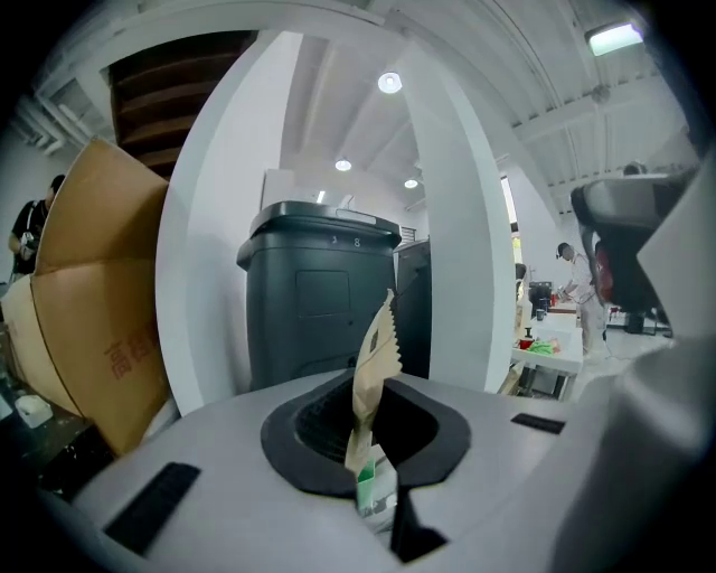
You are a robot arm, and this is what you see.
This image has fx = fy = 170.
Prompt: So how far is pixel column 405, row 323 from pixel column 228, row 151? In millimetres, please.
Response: approx. 1165 millimetres

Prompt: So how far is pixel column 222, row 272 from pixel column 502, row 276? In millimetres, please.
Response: approx. 954 millimetres

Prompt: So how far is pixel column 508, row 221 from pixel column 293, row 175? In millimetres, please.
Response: approx. 1681 millimetres

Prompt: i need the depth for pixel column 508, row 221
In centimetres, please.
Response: approx. 46.1 centimetres

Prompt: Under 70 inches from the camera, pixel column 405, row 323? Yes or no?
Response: yes

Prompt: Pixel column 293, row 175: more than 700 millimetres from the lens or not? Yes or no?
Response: yes

